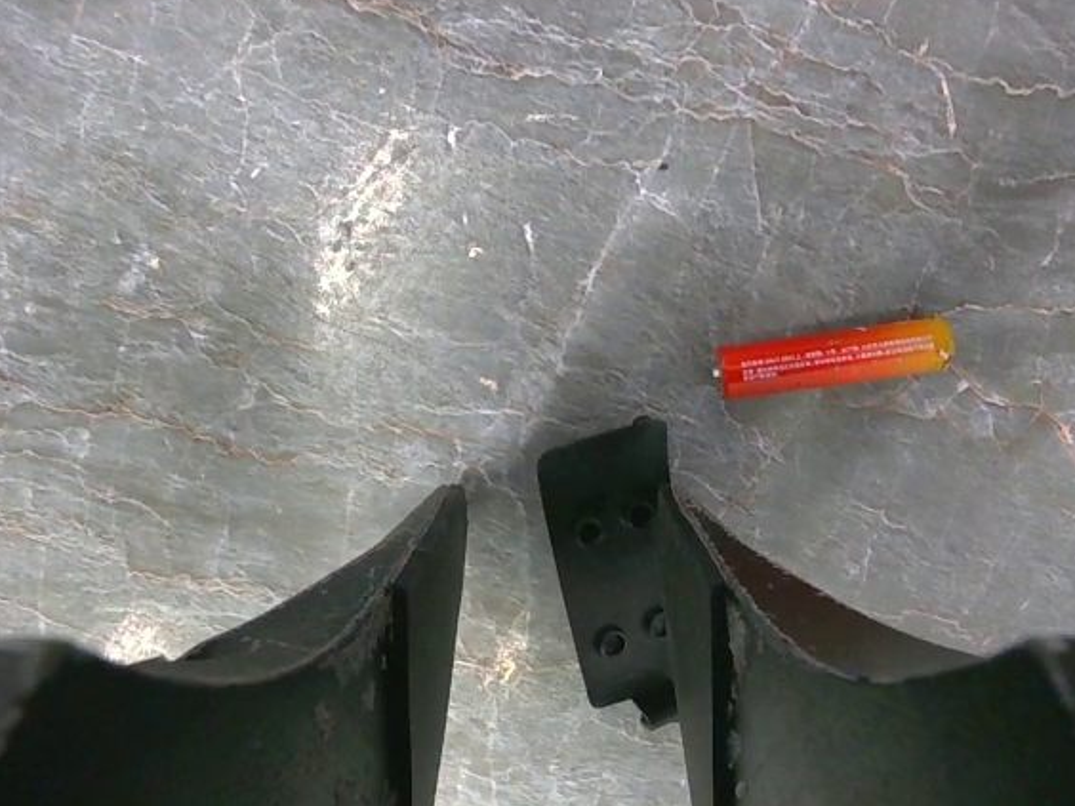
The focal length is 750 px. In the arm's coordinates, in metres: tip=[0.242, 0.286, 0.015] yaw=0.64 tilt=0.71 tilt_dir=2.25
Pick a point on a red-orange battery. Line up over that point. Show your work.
Red-orange battery: pixel (904, 347)
Where the gripper would land: (557, 505)
Gap right in the image ≈ 0.064 m
Gap up in the image ≈ 0.032 m
Image right, in the arm's axes = (cos(yaw), sin(yaw)) = (cos(0.64), sin(0.64)) = (0.802, 0.597)
Image up, in the arm's axes = (-sin(yaw), cos(yaw)) = (-0.597, 0.802)
Move = gap right · image right + gap up · image up = 0.064 · (0.802, 0.597) + 0.032 · (-0.597, 0.802) = (0.032, 0.064) m
Goal = tip + move = (0.242, 0.286) + (0.032, 0.064) = (0.274, 0.350) m
Length of the move = √(0.032² + 0.064²) = 0.072 m
Already lined up (within 0.02 m)? 0.072 ≥ 0.02, so no
